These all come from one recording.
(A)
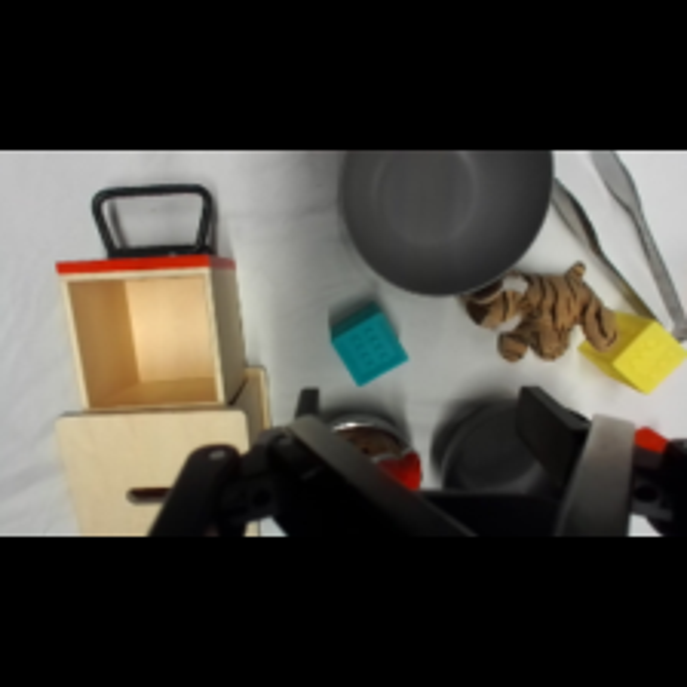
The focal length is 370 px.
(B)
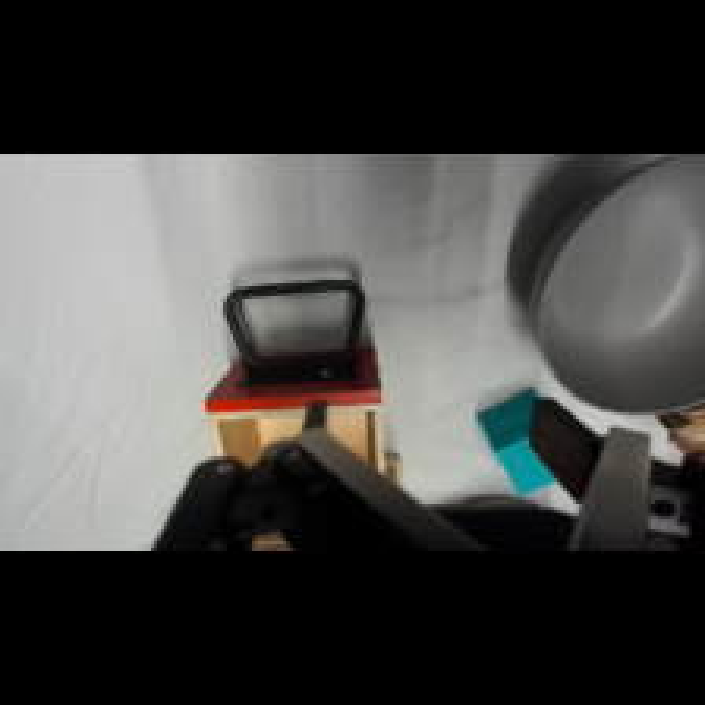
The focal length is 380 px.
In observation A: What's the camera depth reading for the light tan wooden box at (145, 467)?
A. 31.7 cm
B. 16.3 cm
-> A
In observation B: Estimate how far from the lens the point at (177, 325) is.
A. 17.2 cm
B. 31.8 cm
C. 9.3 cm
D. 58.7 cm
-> B
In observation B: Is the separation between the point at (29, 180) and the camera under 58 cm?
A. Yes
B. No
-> A
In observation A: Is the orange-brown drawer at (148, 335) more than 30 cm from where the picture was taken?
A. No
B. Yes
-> B
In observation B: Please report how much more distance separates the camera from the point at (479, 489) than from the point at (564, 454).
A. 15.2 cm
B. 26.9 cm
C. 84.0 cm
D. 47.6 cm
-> B
